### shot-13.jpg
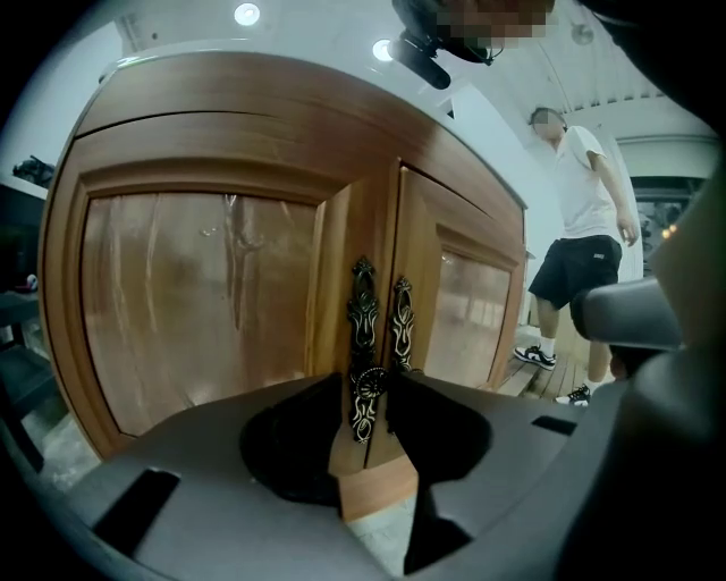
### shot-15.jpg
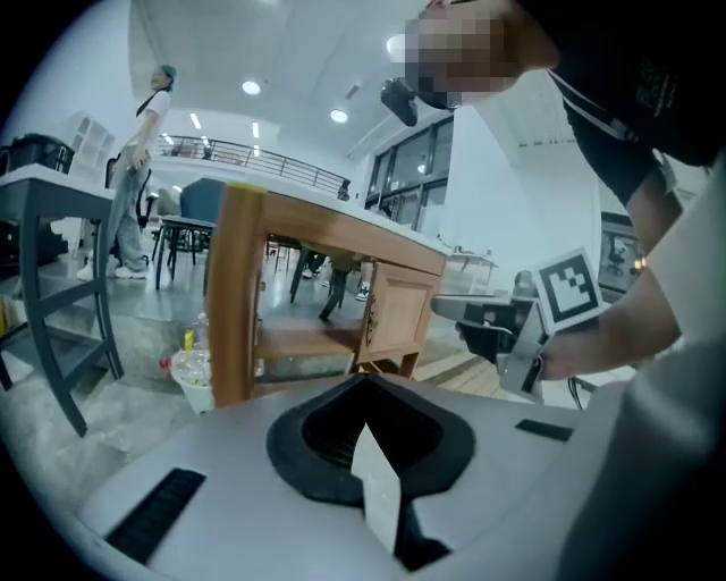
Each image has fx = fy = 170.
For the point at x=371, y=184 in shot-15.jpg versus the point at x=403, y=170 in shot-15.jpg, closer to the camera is the point at x=403, y=170 in shot-15.jpg.
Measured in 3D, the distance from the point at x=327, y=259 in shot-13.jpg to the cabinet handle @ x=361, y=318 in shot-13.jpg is 3.8 cm.
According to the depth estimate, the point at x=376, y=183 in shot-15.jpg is 531.6 cm from the camera.
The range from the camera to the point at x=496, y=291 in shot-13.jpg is 16.2 cm.
